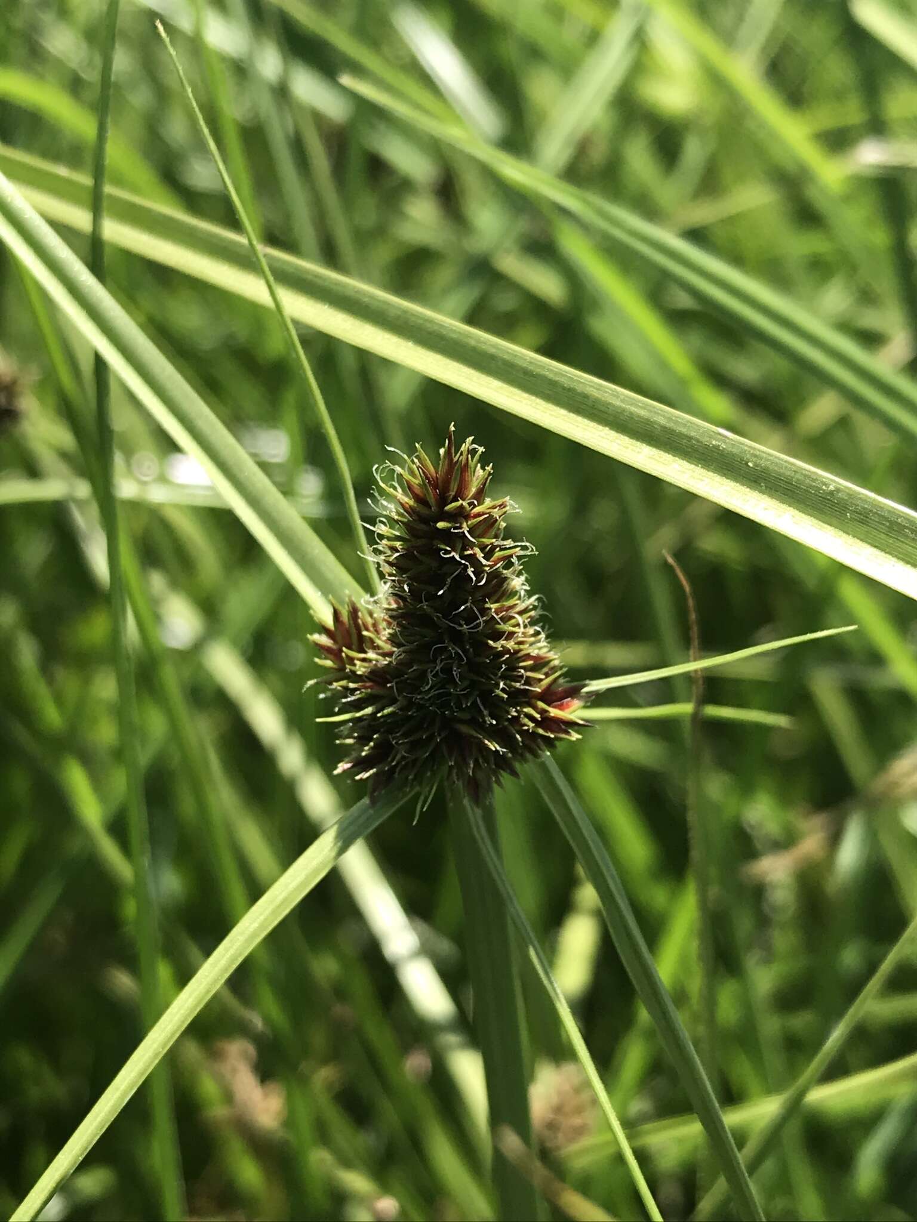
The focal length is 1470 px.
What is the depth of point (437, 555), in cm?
6.4
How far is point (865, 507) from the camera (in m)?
0.066
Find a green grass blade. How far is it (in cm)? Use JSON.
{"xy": [123, 710], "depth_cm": 7.8}
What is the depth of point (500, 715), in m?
0.066
